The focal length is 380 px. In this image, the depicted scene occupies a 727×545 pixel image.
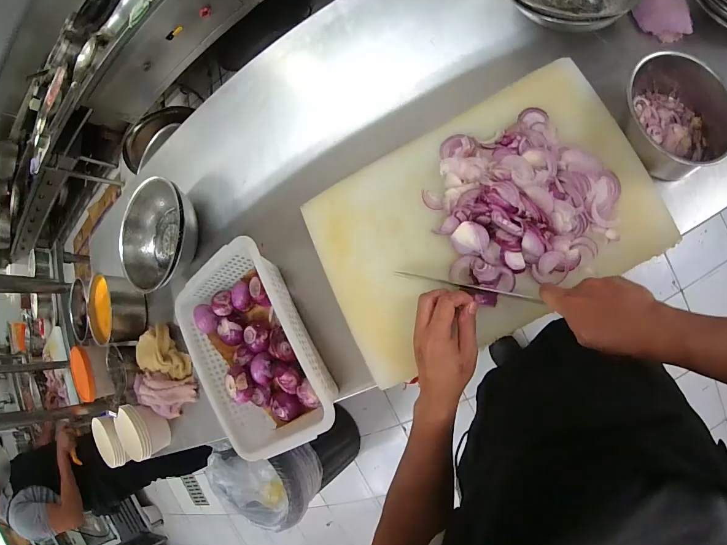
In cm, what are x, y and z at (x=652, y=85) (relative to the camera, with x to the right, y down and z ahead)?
(39.1, -26.5, 36.6)

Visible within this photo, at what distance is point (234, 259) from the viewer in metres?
0.607

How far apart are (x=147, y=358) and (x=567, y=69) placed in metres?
1.002

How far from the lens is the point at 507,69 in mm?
493

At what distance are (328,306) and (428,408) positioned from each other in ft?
0.884

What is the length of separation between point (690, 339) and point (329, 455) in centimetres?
133.2

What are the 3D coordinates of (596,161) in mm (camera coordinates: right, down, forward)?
(286, -139, 393)

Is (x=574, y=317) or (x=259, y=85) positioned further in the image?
(x=259, y=85)

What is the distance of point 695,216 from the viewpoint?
0.362m

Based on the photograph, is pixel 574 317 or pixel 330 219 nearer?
pixel 574 317

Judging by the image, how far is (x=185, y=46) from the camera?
146.4 cm

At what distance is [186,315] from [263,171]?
0.305m

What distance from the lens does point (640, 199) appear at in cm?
37.5

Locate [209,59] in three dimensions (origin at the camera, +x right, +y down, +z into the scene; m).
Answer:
(-1.016, -1.238, 1.910)

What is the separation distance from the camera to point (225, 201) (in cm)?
72.6

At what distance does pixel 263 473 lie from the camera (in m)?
1.136

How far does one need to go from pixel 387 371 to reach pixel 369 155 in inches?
13.17

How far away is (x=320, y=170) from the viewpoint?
2.082 ft

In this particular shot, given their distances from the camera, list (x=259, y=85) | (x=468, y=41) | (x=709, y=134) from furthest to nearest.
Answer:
1. (x=259, y=85)
2. (x=468, y=41)
3. (x=709, y=134)

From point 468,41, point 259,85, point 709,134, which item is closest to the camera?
point 709,134

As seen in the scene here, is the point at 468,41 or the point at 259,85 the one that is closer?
the point at 468,41

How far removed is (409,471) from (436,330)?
6.78 inches

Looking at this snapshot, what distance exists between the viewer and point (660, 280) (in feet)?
3.554
